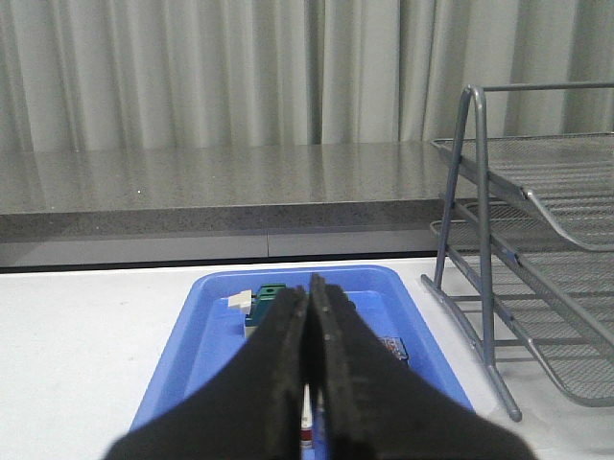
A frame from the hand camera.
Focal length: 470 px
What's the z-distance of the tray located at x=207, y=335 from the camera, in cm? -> Its depth is about 52.9 centimeters.
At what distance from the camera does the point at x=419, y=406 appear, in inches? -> It's roughly 2.6 inches from the lens.
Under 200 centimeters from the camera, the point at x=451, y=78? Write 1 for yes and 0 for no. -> 1
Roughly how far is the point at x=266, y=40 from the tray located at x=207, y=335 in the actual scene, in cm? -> 88.1 centimeters or so.
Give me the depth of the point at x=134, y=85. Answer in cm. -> It's roughly 121.2 centimeters from the lens.
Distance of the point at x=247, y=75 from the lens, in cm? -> I'd estimate 120.2 centimeters.
